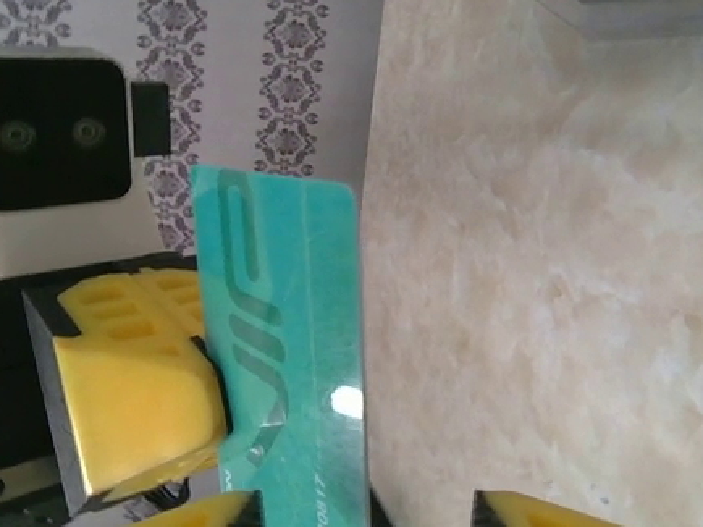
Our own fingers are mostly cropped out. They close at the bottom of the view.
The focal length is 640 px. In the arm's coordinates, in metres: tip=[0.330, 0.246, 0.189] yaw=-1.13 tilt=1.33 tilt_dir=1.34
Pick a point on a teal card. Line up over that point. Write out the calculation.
Teal card: at (277, 238)
Where the gripper would land: (369, 521)
Offset right in the image ≈ 0.000 m
Offset up in the image ≈ 0.042 m
Image right, in the arm's axes = (cos(yaw), sin(yaw)) = (cos(-1.13), sin(-1.13)) = (0.427, -0.904)
Image up, in the arm's axes = (-sin(yaw), cos(yaw)) = (0.904, 0.427)
Move = offset right × image right + offset up × image up = 0.000 × (0.427, -0.904) + 0.042 × (0.904, 0.427) = (0.038, 0.018) m
Target = tip + move = (0.330, 0.246) + (0.038, 0.018) = (0.368, 0.264) m
Length of the move = √(0.038² + 0.018²) = 0.042 m
Already lined up (within 0.02 m)? 0.042 ≥ 0.02, so no
